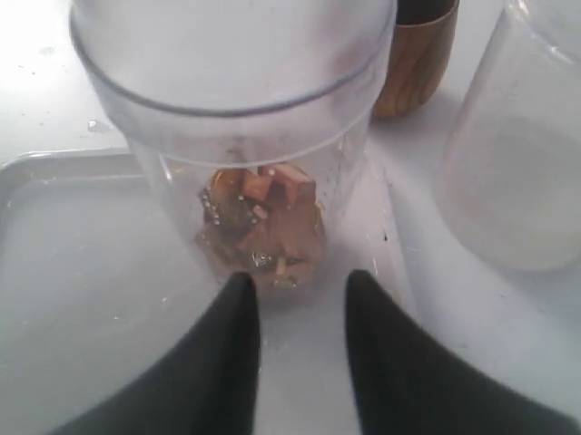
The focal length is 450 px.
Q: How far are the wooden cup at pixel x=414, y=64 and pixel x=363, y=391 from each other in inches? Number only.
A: 8.4
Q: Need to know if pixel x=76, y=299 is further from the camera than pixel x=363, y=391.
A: Yep.
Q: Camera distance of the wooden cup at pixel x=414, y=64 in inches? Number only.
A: 10.4
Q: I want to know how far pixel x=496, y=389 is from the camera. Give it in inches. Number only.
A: 2.6
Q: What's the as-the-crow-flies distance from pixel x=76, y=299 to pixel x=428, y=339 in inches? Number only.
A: 8.0
